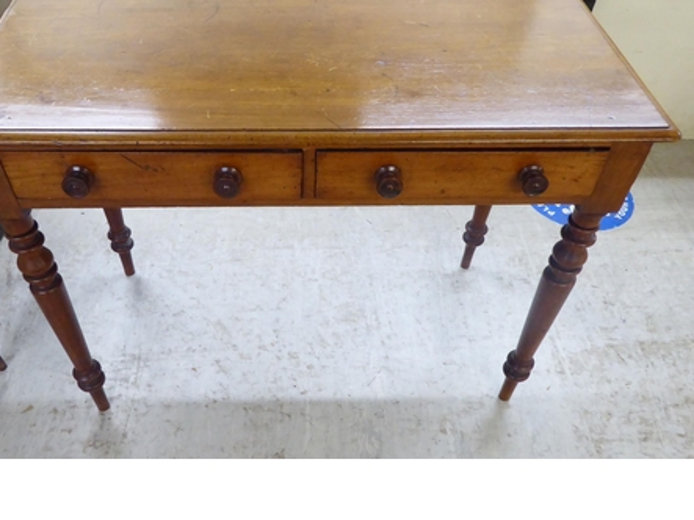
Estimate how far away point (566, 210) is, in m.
2.137
